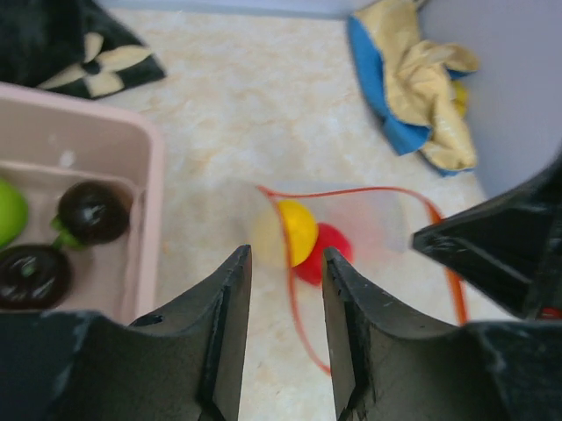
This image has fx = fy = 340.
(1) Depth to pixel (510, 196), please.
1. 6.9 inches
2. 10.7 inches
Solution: 1
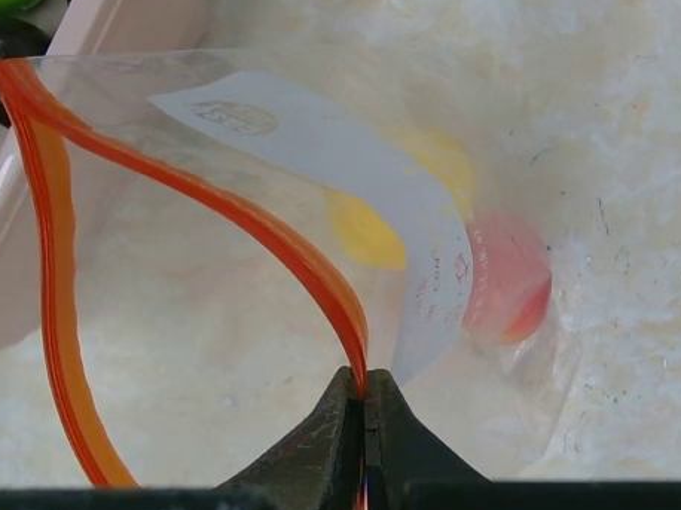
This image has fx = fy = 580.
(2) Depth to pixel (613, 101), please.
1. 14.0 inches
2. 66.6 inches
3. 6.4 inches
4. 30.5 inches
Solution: 1
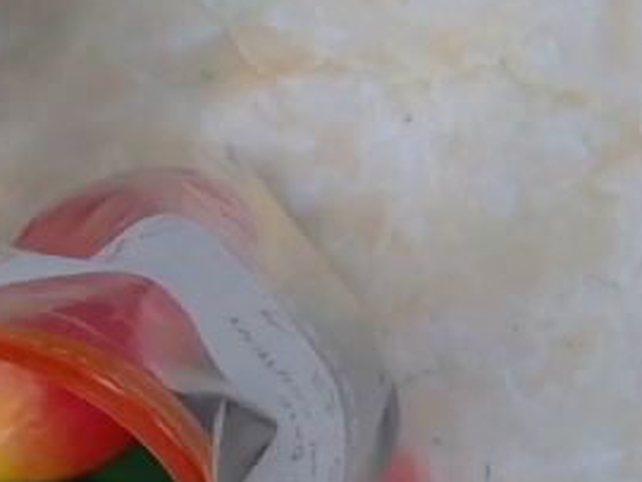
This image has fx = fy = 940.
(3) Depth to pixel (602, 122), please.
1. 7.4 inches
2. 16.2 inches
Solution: 2
